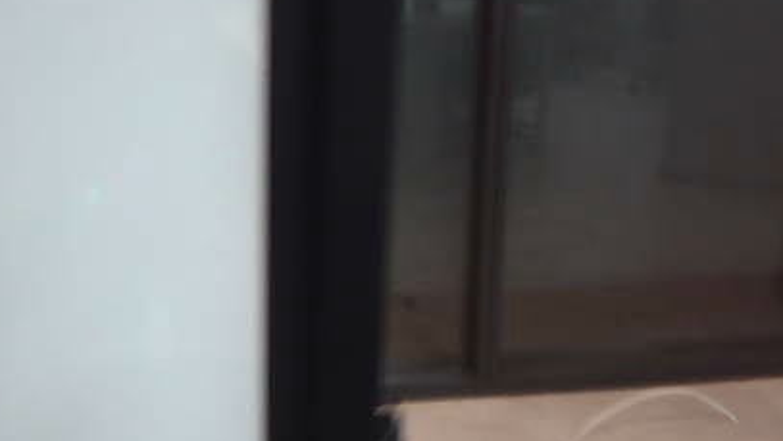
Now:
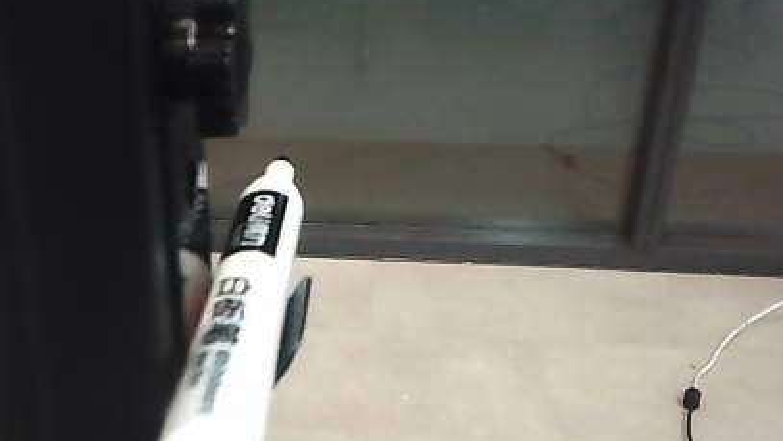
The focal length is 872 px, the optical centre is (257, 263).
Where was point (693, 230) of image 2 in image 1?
[523, 357]
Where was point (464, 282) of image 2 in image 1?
hidden
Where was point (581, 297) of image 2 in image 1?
[442, 428]
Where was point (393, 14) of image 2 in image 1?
hidden
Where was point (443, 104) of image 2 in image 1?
hidden
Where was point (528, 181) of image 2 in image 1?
hidden
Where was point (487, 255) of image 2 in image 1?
hidden
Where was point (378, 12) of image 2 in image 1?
hidden
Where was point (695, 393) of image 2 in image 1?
out of view
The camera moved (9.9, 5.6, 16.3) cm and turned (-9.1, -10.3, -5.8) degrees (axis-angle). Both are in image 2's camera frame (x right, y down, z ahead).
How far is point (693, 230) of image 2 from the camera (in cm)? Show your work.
In image 1: (523, 357)
Lens distortion: small
Without the rotation = (523, 357) rotated by (9.1, 10.3, 5.8) degrees = (699, 256)
Shift in y = 256 − 230 = 26 px
Pixels from centre = 256 − 263 = -7 px
Depth = (focal length × move down − pixels from centre × move ahead) / shift = (872 × 5.6 − (-7) × 16.3) / 26 = (4883.2 − (-114.1)) / 26 = 4997.3 / 26 = 192.2 cm
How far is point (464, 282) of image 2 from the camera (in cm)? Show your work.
In image 1: hidden, so can't triangulate
Estimated depth ≈ 190.1 cm
